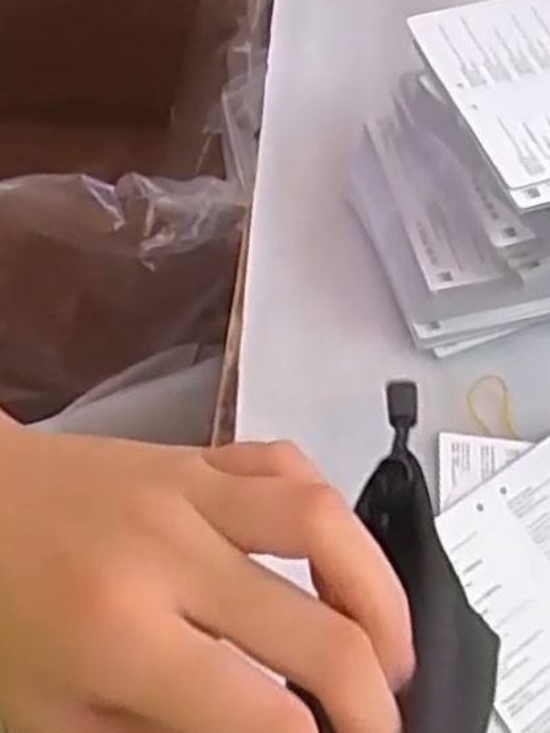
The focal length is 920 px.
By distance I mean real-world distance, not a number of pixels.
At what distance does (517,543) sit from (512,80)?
0.19 metres

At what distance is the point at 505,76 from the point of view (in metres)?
0.38

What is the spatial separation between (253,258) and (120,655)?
0.955 feet

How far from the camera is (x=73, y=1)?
0.95m

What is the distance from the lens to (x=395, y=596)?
8.46 inches

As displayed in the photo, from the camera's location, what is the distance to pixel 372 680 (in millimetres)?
210

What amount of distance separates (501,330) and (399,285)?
5.1 centimetres

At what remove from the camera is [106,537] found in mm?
214

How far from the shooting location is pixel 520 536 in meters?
0.40

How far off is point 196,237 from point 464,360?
27.9 centimetres

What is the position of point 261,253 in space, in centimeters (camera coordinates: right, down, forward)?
(-0.7, -5.8, 46.9)

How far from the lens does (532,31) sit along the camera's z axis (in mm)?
398

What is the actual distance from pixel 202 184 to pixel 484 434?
32.6 cm

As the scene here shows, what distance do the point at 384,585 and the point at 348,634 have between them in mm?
13

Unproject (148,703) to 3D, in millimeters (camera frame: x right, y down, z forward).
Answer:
(-25, 65, 200)

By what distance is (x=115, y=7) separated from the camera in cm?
96.1

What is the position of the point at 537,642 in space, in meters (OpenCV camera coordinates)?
(0.101, 0.103, 0.382)

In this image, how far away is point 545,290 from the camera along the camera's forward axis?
43.3cm
